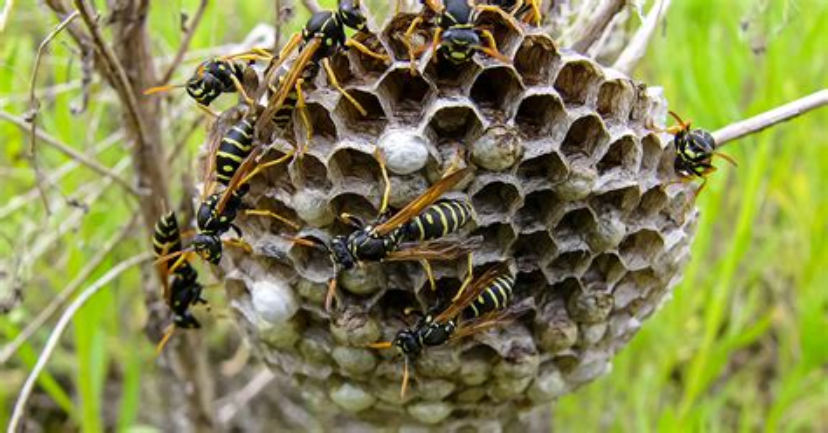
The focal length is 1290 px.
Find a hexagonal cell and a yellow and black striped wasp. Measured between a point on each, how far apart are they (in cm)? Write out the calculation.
Hexagonal cell: pixel (455, 124), depth ≈ 13.3 cm
Yellow and black striped wasp: pixel (402, 231), depth ≈ 13.2 cm
Offset across the image ≈ 1.2 cm
Depth offset = 13.3 - 13.2 = 0.1 cm
Straight-line distance = √(offset across the image² + depth offset²) = √(1.2² + 0.1²) = 1.2 cm
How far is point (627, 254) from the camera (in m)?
0.144
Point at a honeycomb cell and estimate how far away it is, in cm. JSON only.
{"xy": [406, 95], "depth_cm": 13.5}
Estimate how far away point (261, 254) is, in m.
0.141
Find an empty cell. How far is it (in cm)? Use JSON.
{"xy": [360, 119], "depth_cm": 13.4}
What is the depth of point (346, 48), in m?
0.131
